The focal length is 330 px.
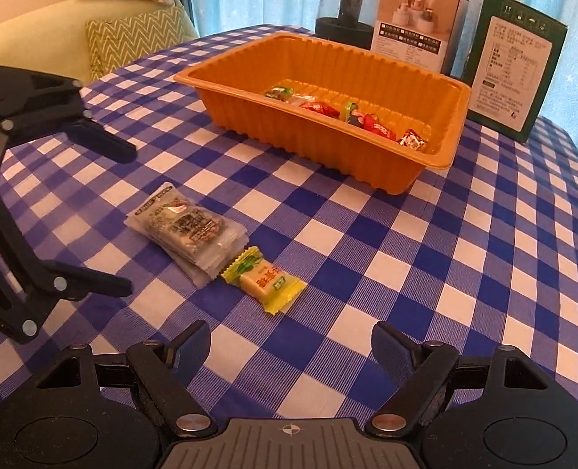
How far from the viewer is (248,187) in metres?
0.278

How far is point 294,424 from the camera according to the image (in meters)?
0.055

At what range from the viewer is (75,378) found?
0.071 meters

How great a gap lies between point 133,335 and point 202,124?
0.251 metres

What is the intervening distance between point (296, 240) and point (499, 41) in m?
0.399

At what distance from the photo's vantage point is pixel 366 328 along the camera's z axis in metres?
0.195

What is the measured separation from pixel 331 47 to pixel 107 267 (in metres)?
0.372

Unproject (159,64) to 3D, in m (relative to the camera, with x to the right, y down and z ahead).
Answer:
(-0.222, -0.295, 0.491)

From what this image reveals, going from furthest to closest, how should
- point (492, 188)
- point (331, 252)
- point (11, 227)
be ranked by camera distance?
1. point (492, 188)
2. point (331, 252)
3. point (11, 227)

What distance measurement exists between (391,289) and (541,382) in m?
0.157

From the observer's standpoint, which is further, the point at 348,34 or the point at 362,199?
the point at 348,34

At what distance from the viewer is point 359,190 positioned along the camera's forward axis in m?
0.287

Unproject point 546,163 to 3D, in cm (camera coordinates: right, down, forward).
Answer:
(37.6, -10.8, 37.4)

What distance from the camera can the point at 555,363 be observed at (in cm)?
17.3

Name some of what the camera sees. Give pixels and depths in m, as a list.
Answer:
- white box (419, 24): 0.442 m
- green box (514, 73): 0.345 m
- dark jar (347, 6): 0.539 m
- yellow wrapped candy (264, 280): 0.202 m
- orange tray (336, 68): 0.401 m

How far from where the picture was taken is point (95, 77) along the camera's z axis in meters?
1.080

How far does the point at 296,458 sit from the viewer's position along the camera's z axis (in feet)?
0.152

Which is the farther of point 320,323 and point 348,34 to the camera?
point 348,34
